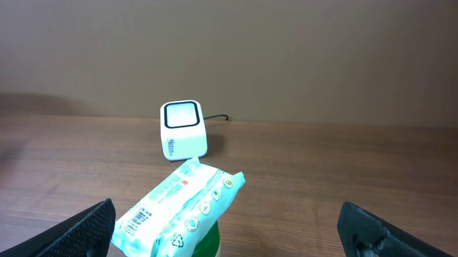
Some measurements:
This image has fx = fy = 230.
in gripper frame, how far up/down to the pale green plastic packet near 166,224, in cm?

down: 8 cm

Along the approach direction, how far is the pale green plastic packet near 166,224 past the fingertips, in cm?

about 6 cm

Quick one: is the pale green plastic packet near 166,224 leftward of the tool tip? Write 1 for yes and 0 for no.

1

